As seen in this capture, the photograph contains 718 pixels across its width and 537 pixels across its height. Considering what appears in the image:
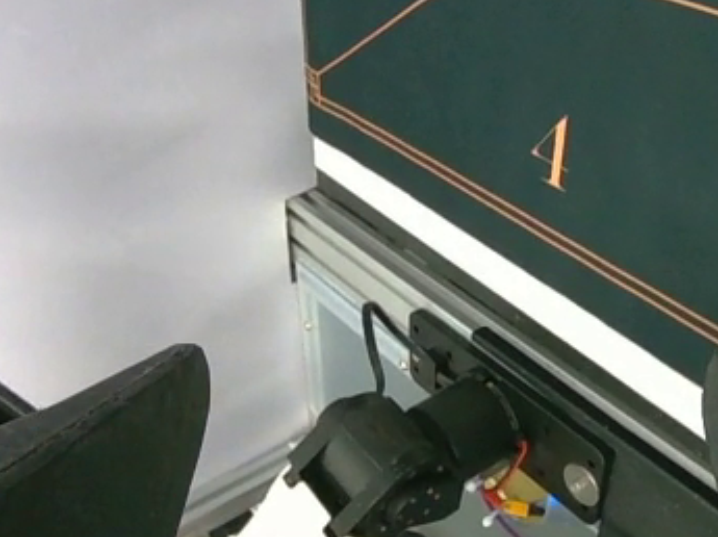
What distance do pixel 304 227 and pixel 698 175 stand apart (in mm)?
432

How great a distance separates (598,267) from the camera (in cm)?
45.3

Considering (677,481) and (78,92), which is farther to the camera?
(78,92)

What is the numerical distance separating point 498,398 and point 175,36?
0.36 meters

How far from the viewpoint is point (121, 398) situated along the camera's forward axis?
11.8 centimetres

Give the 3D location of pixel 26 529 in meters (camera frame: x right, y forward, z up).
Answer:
(-0.035, 0.093, -0.028)

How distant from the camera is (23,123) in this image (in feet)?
1.98

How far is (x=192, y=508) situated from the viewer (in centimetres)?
84.5

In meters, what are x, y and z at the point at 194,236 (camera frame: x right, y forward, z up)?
(-0.138, 0.726, 0.028)

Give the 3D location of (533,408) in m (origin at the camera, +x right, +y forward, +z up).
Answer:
(0.117, 0.538, -0.094)

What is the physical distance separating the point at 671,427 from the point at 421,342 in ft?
0.75

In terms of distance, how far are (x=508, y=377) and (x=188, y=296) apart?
0.32 m

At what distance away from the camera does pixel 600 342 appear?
0.48 m

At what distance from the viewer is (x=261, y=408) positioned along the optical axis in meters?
0.86

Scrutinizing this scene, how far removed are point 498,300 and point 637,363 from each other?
0.12 metres

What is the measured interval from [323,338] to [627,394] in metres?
0.39

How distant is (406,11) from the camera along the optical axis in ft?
1.72

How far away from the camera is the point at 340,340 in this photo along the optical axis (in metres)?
0.78

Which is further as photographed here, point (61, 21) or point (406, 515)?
point (61, 21)

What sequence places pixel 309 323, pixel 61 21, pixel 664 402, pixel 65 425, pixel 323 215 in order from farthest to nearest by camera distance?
pixel 309 323 → pixel 323 215 → pixel 61 21 → pixel 664 402 → pixel 65 425

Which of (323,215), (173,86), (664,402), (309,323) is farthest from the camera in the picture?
(309,323)

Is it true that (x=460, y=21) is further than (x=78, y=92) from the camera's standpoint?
No

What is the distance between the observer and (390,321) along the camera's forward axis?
2.096 ft
